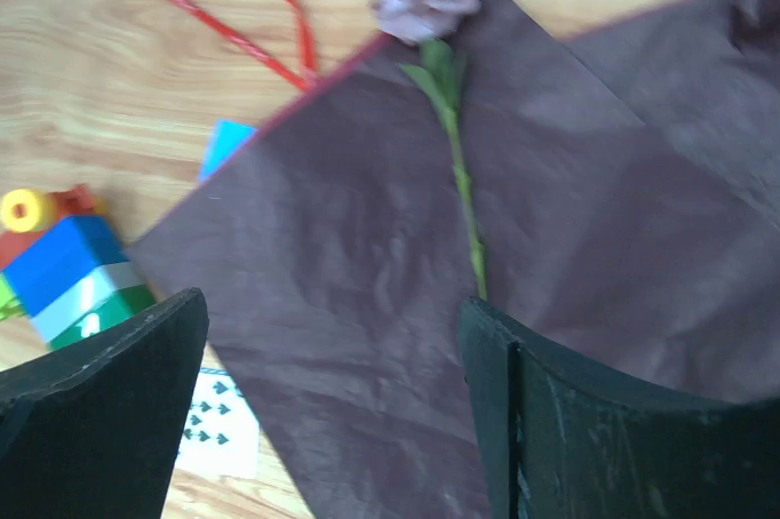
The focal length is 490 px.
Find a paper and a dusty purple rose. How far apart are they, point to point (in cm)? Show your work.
Paper: pixel (221, 432), depth ≈ 31.6 cm
Dusty purple rose: pixel (423, 4), depth ≈ 26.4 cm
Difference in the image plane ≈ 28.0 cm
Depth difference = 31.6 - 26.4 = 5.2 cm
Total distance = √(difference in the image plane² + depth difference²) = √(28.0² + 5.2²) = 28.5 cm
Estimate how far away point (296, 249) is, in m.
0.29
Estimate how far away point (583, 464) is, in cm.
6.6
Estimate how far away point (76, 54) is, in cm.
37.5
